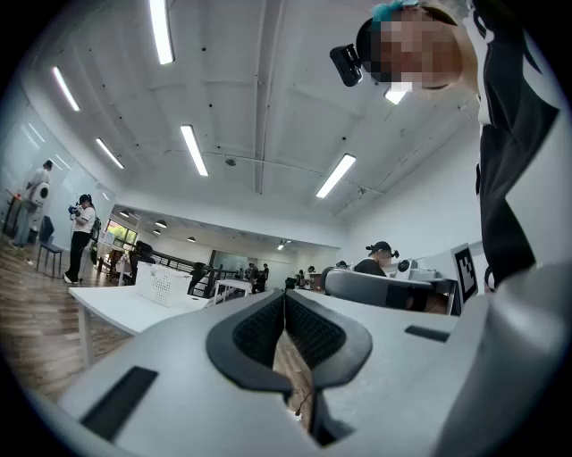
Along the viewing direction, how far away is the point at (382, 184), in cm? 266.1 cm.
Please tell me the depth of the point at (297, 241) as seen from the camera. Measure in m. 3.898 m.
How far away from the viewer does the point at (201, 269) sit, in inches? 94.2 in.
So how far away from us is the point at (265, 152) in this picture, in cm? 266.8 cm.
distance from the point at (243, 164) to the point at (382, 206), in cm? 362.4 cm.
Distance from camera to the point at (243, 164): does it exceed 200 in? No.
